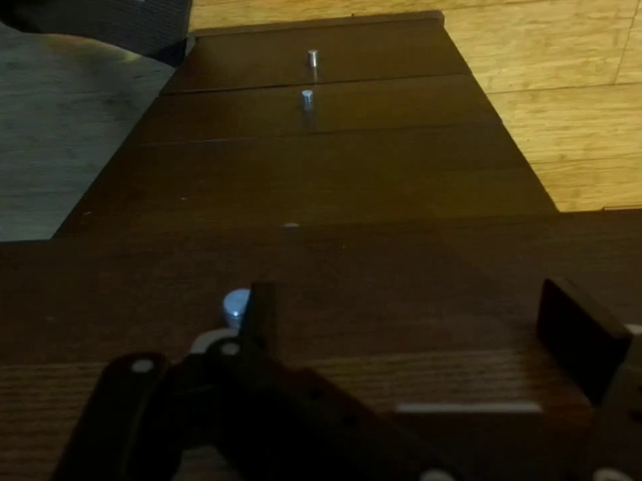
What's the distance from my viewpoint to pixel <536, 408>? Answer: 5.8 in
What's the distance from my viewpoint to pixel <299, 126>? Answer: 18.5 in
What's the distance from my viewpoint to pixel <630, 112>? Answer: 32.4 in
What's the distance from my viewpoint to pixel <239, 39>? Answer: 28.7 in
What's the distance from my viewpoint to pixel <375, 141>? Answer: 17.1 in
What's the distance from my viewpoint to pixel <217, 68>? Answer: 24.6 in
